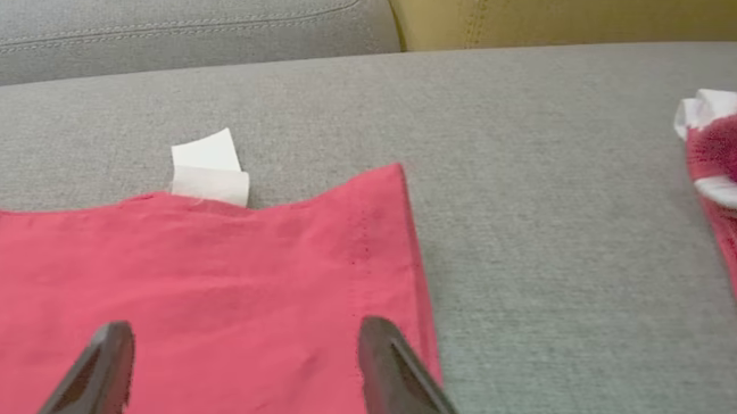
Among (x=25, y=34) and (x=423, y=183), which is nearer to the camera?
(x=423, y=183)

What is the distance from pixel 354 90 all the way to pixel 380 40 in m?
0.254

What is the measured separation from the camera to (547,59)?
0.328m

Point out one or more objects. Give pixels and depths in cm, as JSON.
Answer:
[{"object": "white tag", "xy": [209, 167], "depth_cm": 21.3}]

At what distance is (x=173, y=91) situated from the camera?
0.278 meters

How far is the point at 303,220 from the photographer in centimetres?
18.7

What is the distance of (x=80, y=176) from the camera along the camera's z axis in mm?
207

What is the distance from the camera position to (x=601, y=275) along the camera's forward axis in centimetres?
18.4

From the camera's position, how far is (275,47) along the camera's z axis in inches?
18.88

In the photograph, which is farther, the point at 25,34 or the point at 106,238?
the point at 25,34

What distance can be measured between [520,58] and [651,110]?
0.248ft

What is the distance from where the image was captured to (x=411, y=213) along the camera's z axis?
186 millimetres

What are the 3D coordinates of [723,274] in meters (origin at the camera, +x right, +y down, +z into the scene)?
(0.104, 0.021, 0.190)

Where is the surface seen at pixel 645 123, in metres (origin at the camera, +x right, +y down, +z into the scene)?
(0.110, -0.032, 0.266)

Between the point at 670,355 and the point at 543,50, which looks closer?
the point at 670,355

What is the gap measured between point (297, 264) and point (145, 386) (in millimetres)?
60

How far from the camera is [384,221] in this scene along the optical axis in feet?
0.597

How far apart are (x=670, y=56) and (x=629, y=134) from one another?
0.380 feet
